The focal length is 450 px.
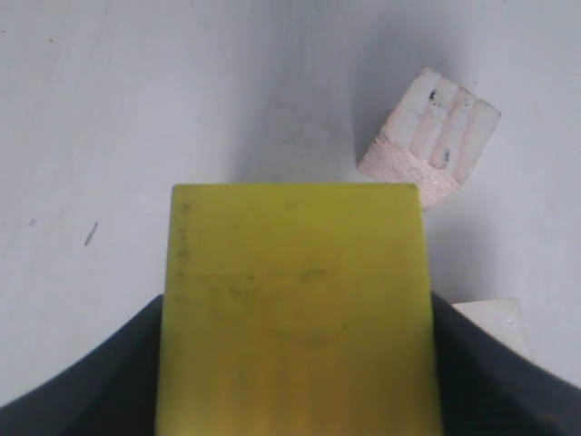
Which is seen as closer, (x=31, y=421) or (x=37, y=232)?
(x=31, y=421)

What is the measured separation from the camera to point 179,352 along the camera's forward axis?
3.89 inches

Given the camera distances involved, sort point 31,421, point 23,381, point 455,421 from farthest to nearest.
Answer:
point 23,381 > point 455,421 > point 31,421

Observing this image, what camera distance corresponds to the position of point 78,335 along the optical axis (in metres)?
0.233

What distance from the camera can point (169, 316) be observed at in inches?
3.97

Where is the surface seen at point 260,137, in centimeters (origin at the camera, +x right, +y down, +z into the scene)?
(-1.8, -3.9, 27.7)

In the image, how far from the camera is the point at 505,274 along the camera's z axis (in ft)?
0.863

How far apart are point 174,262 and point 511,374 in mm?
71

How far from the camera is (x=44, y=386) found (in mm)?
77

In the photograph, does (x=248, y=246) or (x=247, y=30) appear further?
(x=247, y=30)

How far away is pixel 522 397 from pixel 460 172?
0.168 metres

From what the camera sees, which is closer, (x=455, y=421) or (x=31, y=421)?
(x=31, y=421)

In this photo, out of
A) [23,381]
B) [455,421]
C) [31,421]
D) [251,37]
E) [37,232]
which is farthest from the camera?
[251,37]

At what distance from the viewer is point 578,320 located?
0.849 feet

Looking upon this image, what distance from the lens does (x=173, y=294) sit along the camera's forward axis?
0.334 ft

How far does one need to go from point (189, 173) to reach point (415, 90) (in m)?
0.136

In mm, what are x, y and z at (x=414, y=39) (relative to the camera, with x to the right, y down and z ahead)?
(86, -112, 311)

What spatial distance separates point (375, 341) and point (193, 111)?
21.4 cm

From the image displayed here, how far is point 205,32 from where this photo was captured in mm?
299

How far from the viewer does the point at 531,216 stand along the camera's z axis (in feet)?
0.906

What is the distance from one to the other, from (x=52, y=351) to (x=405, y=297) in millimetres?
201

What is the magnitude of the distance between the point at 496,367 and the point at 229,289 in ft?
0.184

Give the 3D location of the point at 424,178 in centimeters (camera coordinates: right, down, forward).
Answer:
(7.2, -1.2, 23.8)
